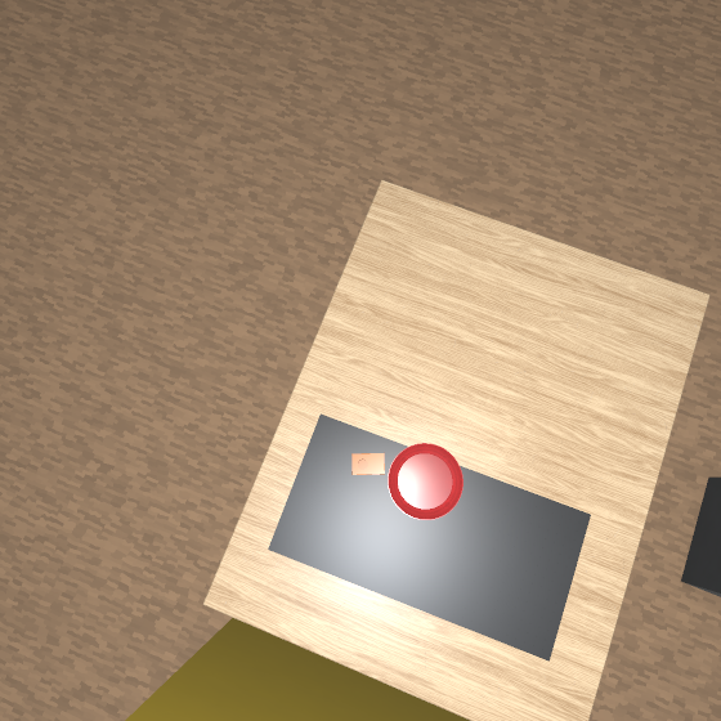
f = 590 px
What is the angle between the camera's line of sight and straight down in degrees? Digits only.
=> 12
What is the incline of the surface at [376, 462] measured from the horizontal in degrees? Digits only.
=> 0
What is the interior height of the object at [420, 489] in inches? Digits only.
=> 0.3
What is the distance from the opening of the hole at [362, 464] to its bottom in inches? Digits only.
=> 0.6
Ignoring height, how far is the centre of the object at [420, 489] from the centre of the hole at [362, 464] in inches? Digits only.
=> 4.8
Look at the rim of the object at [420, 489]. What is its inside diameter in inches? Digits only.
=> 5.6
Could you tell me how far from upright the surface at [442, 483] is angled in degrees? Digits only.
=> 90
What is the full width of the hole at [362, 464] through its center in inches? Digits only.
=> 0.8
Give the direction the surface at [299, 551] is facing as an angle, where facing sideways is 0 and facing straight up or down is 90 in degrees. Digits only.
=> 90
